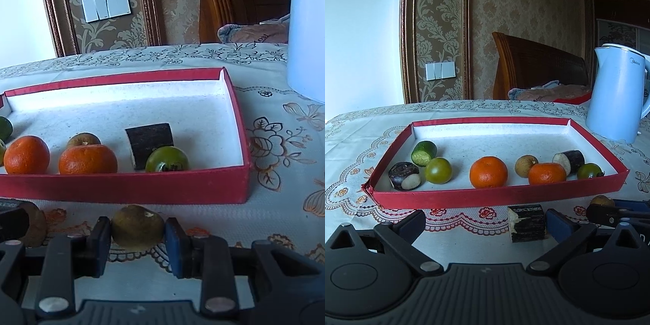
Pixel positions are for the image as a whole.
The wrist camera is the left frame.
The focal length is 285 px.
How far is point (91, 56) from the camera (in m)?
0.635
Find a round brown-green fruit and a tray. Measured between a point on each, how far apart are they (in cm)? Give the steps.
Round brown-green fruit: at (137, 227), depth ~ 13.6 cm
Tray: at (84, 186), depth ~ 19.7 cm
Difference in the image plane ~ 4.0 cm
Depth difference = 19.7 - 13.6 = 6.1 cm
Total distance = sqrt(difference in the image plane**2 + depth difference**2) = sqrt(4.0**2 + 6.1**2) = 7.3 cm
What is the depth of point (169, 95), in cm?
34.3
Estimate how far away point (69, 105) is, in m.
0.378
